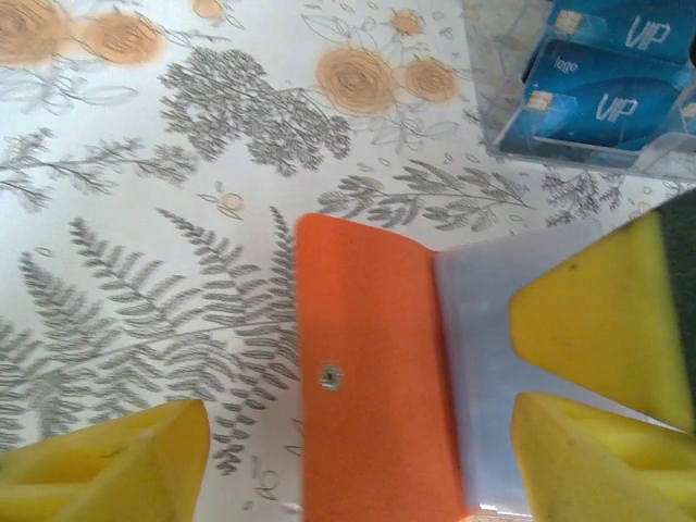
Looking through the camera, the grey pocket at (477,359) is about 15 centimetres away.
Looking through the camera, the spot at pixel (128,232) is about 16 centimetres away.
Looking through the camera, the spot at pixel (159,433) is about 7 centimetres away.
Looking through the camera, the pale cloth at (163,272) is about 16 centimetres away.
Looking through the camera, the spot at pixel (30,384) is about 14 centimetres away.
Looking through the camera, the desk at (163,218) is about 16 centimetres away.
